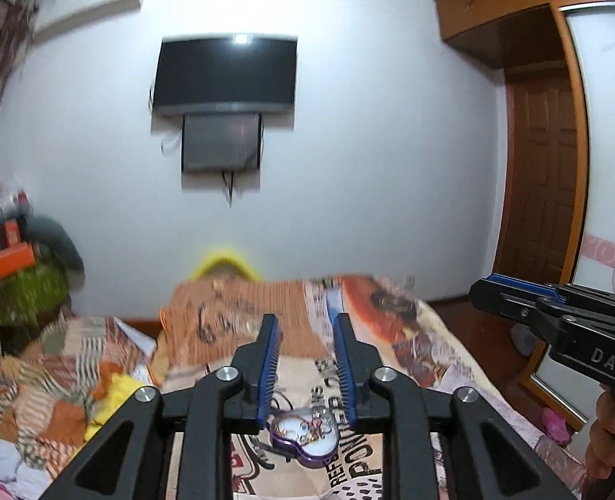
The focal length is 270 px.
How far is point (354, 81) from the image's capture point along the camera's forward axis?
1363 millimetres

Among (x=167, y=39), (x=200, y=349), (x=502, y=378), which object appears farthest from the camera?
(x=502, y=378)

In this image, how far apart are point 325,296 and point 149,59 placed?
1521 mm

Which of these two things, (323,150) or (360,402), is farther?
(323,150)

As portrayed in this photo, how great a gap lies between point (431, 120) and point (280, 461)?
1911mm

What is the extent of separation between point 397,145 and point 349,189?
0.43m

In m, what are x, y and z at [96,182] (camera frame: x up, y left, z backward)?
(0.374, 1.165, -1.145)

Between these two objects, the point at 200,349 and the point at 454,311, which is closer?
the point at 200,349

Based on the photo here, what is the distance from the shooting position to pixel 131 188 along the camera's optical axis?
122.0 cm

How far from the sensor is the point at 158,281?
1396 mm

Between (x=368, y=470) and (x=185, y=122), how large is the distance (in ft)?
4.73

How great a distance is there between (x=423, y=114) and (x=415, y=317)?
1.39 metres

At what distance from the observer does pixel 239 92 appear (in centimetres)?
117.4

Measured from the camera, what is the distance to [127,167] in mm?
1184

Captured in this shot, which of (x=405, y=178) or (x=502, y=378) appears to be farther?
(x=405, y=178)

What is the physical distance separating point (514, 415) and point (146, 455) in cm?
60.0

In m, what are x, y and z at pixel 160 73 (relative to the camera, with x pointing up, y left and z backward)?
(0.896, 0.747, -1.030)

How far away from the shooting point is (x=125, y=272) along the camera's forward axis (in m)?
1.32

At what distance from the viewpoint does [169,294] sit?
1.43 meters

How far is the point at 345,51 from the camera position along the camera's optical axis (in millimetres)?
1294

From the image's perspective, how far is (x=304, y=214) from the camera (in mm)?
1515

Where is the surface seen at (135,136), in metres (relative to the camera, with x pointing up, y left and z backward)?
(0.604, 0.908, -1.152)

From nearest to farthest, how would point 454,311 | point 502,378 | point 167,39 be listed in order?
point 167,39
point 502,378
point 454,311
